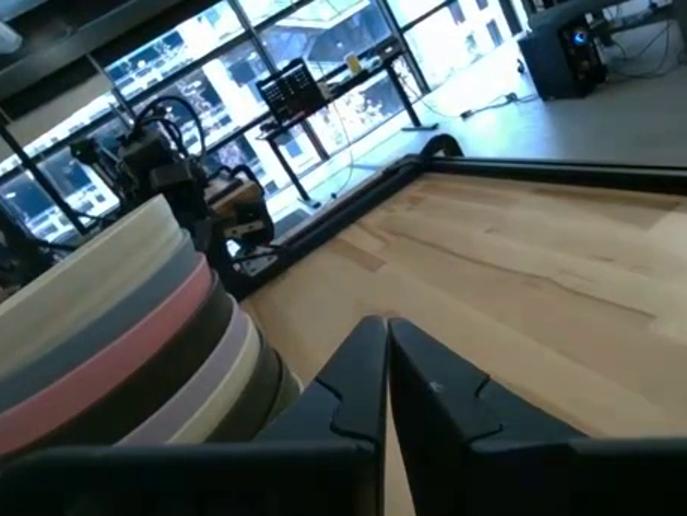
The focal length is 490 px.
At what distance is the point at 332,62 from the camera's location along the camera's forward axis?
4330 millimetres

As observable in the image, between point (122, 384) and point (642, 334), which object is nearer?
point (122, 384)

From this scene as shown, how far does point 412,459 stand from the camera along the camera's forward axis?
85 millimetres

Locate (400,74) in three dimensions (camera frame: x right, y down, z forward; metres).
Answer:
(0.527, -1.691, 4.488)

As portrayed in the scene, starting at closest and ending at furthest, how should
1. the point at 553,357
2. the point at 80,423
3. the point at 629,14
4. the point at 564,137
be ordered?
the point at 80,423
the point at 553,357
the point at 564,137
the point at 629,14

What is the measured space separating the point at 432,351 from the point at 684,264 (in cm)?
33.0

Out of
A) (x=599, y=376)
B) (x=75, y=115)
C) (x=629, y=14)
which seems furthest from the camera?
(x=75, y=115)

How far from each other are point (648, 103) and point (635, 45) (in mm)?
1011

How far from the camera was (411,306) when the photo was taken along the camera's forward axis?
0.477 metres

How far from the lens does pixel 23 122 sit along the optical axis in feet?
13.835

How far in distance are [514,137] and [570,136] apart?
0.513 metres

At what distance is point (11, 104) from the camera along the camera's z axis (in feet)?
13.639

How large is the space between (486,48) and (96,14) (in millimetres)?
3432

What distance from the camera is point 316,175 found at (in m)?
4.534

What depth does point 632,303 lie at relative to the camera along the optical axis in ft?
1.073

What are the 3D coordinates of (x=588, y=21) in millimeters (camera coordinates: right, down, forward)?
(1678, -1616, 3289)

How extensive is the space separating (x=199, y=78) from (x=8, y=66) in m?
1.538

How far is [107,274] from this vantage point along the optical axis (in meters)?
0.208

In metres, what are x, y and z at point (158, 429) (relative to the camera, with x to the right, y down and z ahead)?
(-0.081, 0.075, 0.217)

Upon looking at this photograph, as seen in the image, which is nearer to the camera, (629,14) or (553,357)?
(553,357)

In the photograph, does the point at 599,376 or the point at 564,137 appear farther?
the point at 564,137

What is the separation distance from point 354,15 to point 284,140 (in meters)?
1.268

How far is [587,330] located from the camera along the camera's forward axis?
0.330 metres
